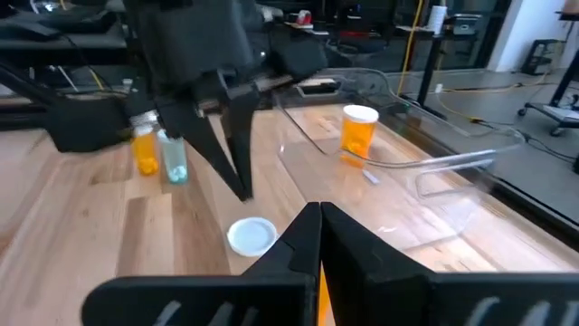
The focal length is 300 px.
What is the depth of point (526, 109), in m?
3.044
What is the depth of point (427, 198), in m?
0.332
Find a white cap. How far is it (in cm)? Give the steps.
Location: (251, 234)
Edge pixels: (235, 252), (267, 220)
Size in pixels = √((267 − 235)² + (252 − 220)²) = 45 px
Actual size ≈ 4.4 cm
Distance from the camera = focal length × actual size ÷ size in pixels = 300 × 4.4 ÷ 45 = 29.3 cm
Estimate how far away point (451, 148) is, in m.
0.414
